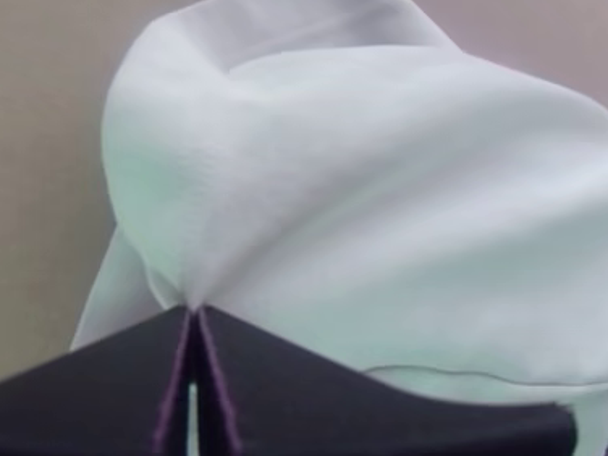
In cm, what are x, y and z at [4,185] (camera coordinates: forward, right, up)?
(15.2, -9.1, 1.2)

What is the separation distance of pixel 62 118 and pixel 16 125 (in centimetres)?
1.5

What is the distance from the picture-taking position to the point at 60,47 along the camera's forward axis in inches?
6.42

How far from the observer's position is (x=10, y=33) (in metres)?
0.155

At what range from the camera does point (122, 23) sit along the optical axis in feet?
0.569

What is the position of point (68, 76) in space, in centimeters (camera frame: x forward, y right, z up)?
(16.4, -7.5, 4.9)

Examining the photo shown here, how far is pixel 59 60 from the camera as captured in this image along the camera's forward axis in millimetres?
162

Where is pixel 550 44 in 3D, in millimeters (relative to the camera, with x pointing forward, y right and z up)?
(277, 141, 96)

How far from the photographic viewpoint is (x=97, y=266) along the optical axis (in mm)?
163

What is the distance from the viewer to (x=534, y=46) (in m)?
0.269

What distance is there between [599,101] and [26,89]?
300mm

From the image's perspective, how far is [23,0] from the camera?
158 millimetres

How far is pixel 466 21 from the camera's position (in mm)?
247

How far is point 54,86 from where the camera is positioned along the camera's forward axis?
161 millimetres
